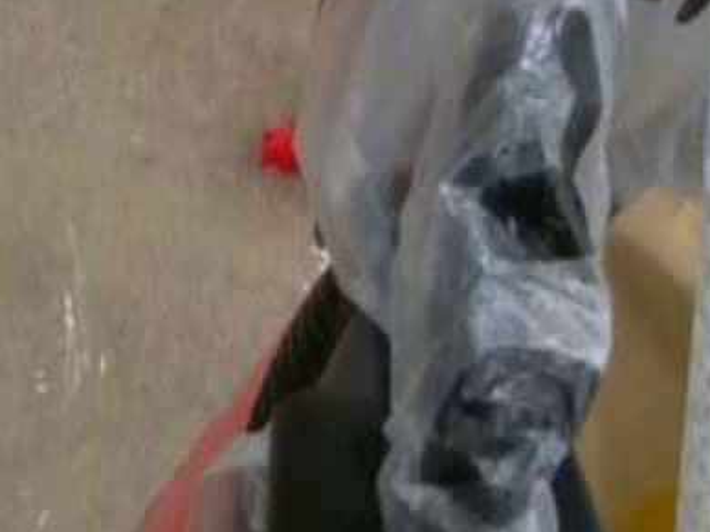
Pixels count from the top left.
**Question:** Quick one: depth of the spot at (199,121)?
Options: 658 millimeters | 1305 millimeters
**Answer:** 658 millimeters

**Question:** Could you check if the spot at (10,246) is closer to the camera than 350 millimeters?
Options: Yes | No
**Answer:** No

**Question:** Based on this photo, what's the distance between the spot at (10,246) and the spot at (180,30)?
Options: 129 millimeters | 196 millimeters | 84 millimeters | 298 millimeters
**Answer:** 196 millimeters

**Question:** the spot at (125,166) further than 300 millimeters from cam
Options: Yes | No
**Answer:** Yes

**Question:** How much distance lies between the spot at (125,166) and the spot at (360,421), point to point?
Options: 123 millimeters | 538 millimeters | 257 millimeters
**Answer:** 538 millimeters

